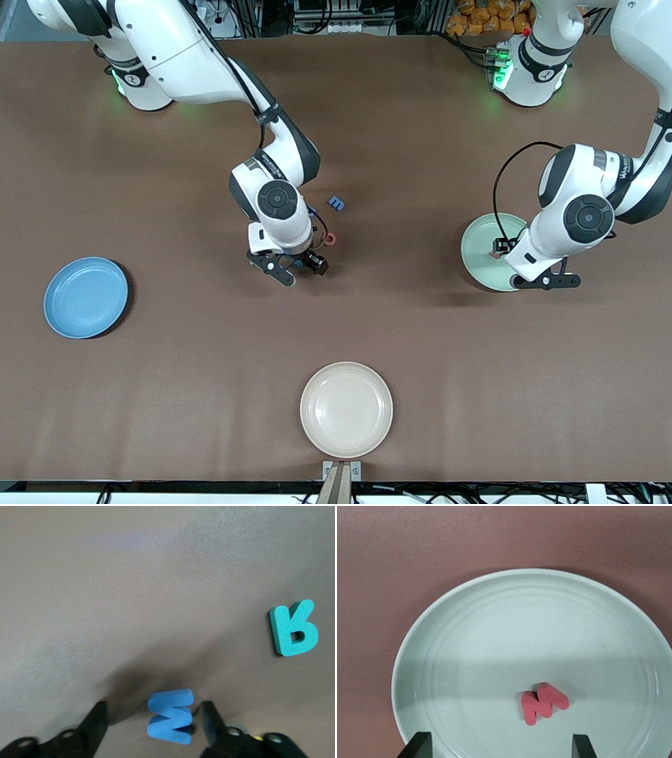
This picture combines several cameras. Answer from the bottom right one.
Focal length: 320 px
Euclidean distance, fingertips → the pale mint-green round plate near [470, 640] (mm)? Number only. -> 94
